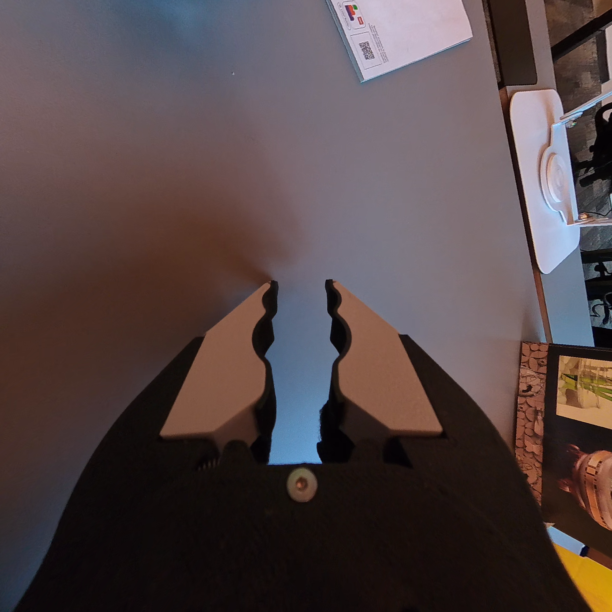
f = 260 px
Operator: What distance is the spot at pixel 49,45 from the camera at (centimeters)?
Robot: 10.6 cm
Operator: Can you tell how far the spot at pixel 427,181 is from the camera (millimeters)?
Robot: 227 mm
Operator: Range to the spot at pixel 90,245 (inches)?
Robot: 4.5 in
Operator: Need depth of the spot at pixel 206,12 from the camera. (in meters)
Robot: 0.136 m
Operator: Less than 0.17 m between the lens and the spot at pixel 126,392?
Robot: Yes
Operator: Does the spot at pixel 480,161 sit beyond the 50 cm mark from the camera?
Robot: No
